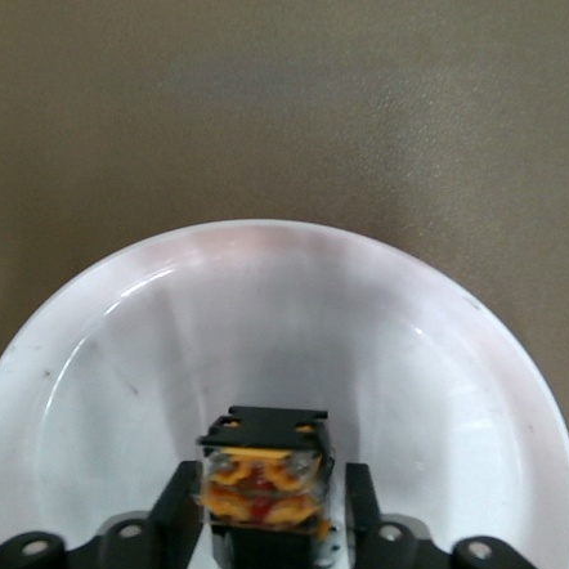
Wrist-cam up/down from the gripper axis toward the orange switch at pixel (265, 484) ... Up.
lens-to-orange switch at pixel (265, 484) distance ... 13 cm.
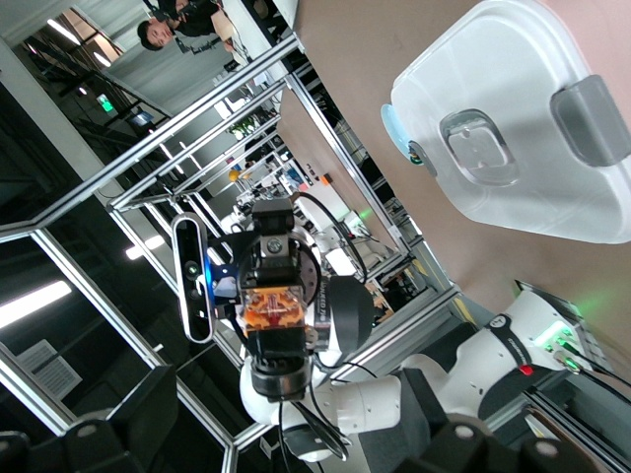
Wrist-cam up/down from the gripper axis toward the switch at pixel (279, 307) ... Up.
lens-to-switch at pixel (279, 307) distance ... 21 cm.
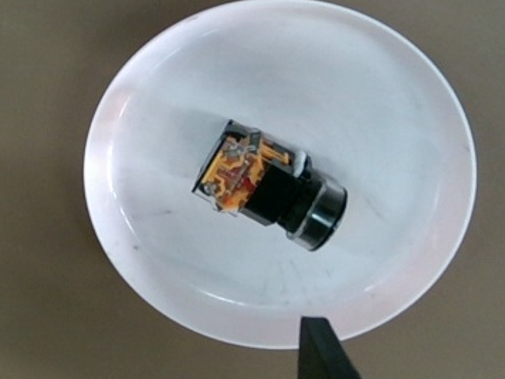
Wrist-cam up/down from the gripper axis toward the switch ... Up.
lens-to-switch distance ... 25 cm.
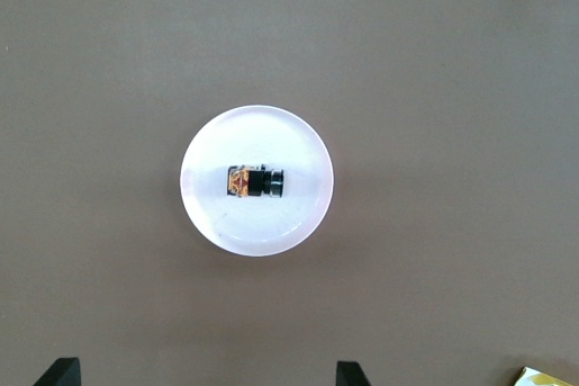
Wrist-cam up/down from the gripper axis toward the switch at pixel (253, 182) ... Up.
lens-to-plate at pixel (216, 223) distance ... 56 cm.
